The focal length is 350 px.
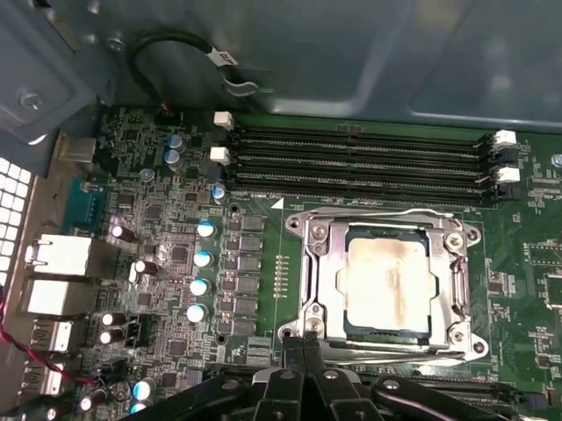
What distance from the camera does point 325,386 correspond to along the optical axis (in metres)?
0.103

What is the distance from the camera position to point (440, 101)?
17.9 centimetres

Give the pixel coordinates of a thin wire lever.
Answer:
(378, 213)

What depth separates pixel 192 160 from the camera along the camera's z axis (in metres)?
0.191

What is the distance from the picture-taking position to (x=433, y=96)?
17.5cm

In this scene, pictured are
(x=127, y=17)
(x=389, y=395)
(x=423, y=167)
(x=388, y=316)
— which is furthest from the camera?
(x=423, y=167)

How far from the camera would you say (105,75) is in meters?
0.151

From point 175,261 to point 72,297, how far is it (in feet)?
0.156

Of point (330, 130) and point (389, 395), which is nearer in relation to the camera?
point (389, 395)

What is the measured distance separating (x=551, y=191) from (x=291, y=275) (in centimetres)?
15.1

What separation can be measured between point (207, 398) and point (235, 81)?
14.4 centimetres

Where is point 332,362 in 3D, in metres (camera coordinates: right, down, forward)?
(0.025, 0.070, 0.164)

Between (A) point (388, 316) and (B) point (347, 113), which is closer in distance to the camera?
(A) point (388, 316)

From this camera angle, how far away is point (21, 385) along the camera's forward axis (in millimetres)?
149

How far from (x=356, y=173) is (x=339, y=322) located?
7.8 cm

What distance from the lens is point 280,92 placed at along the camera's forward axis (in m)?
0.186

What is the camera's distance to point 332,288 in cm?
16.9

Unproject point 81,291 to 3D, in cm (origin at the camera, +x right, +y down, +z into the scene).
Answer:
(-9.1, 3.6, 15.8)

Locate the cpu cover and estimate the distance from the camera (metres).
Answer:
[324,273], 0.172 metres
